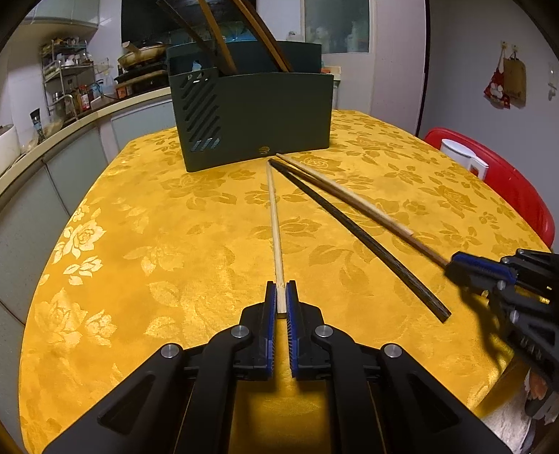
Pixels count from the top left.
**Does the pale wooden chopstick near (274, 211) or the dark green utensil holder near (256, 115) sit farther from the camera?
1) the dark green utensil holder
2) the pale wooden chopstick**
1

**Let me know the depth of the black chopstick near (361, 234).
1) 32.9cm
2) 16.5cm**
2

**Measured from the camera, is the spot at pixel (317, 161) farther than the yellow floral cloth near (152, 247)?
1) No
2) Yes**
2

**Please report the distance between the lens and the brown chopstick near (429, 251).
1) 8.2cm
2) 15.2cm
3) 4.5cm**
2

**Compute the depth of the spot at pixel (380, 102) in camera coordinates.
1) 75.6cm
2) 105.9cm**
1

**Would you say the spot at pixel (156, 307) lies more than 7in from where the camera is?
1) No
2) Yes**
1

